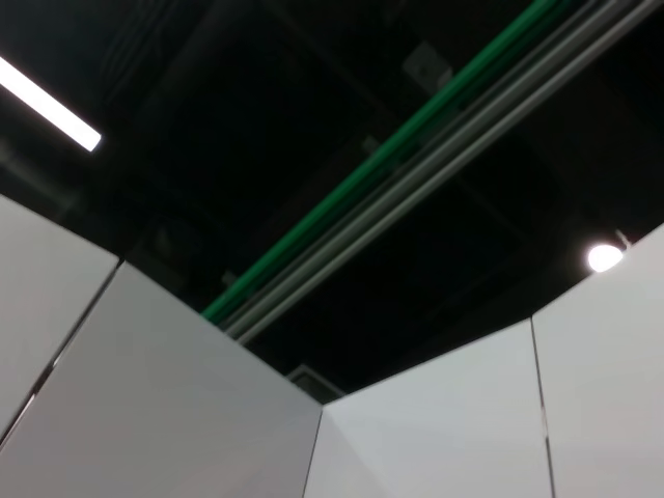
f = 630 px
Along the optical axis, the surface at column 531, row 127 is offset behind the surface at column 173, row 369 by 1.2 m.
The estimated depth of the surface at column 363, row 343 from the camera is 3.0 m.
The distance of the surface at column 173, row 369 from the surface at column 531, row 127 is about 1.6 m.
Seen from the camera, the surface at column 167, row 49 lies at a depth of 2.4 m.
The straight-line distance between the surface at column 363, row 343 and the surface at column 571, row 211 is 1.2 m.
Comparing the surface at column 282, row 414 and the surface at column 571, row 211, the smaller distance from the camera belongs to the surface at column 282, row 414.
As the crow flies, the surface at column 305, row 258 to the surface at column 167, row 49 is 0.9 m.
